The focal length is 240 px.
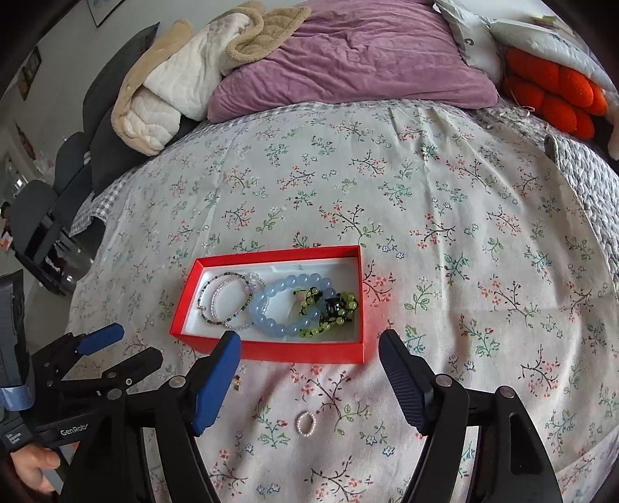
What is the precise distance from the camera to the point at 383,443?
157mm

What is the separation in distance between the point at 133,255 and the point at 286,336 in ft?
1.304

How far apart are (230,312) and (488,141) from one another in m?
0.512

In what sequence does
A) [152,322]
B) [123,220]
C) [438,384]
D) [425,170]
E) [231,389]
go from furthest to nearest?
[123,220]
[425,170]
[152,322]
[231,389]
[438,384]

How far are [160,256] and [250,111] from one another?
0.474 metres

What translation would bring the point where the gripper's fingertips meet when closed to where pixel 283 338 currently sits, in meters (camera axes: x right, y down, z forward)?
(-0.024, 0.019, 0.067)

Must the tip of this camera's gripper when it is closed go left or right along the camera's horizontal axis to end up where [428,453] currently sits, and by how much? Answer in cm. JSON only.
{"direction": "right", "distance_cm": 2.8}

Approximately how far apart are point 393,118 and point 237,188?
313 mm

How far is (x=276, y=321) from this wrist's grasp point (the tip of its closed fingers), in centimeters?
8.7

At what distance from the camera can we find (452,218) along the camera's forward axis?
0.850 ft

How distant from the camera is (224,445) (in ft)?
0.592

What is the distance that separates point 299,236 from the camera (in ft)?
0.989

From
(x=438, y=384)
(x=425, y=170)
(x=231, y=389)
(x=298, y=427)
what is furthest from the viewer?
(x=425, y=170)

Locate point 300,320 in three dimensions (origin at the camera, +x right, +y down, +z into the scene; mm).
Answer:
(-8, 40, 195)

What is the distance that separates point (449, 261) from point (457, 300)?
0.160 feet

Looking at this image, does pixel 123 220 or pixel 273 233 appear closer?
pixel 273 233

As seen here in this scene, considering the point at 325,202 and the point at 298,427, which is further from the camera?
the point at 325,202

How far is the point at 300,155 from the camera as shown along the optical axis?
36.9 centimetres

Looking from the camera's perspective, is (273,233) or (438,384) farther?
(273,233)

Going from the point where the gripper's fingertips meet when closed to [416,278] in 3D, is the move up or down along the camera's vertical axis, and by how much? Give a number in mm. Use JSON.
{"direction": "up", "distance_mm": 30}

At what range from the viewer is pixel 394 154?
325mm

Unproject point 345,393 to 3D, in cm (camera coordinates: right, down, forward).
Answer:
(3.1, 10.9, 19.4)

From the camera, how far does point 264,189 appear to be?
14.38 inches

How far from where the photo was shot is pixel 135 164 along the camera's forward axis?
2.260 ft

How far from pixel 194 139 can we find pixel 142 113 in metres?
0.257

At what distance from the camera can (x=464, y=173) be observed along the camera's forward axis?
0.284 m

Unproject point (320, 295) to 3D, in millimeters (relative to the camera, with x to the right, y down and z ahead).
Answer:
(9, 20, 209)
